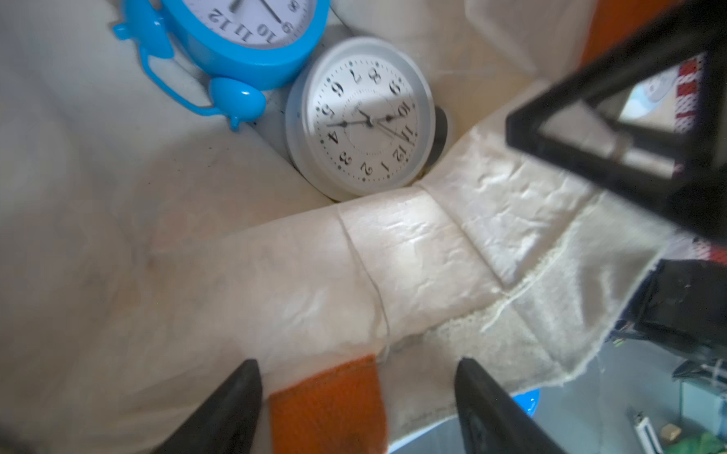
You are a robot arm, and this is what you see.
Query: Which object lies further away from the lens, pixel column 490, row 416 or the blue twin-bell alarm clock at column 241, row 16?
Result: blue twin-bell alarm clock at column 241, row 16
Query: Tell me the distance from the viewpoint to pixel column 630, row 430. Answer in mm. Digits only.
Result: 481
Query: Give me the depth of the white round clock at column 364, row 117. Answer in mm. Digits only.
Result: 199
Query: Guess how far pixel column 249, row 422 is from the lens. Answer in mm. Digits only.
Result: 89
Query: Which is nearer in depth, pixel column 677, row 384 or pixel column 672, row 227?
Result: pixel column 672, row 227
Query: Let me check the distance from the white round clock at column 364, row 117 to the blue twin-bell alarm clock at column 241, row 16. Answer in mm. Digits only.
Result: 97
